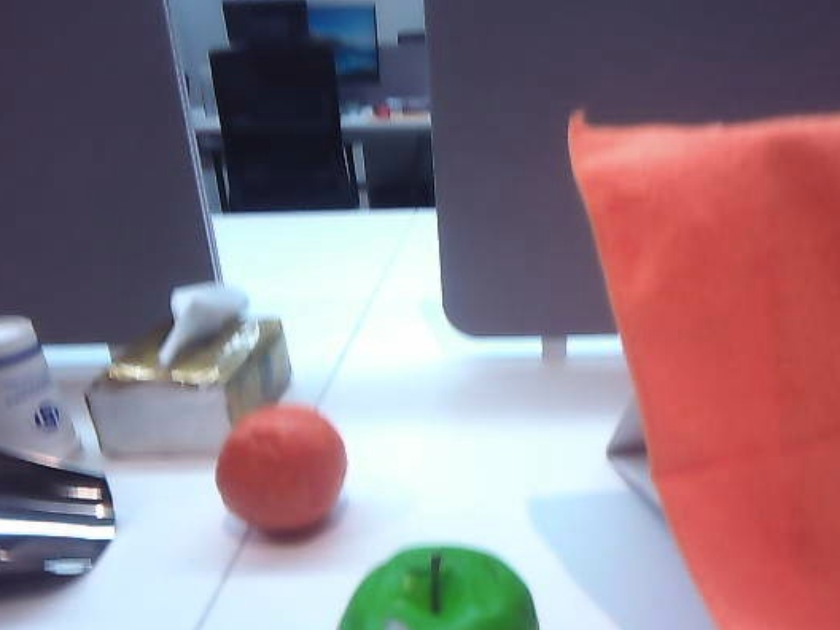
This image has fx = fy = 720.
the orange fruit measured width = 7.0 cm.
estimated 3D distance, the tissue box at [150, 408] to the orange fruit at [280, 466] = 16.5 cm.
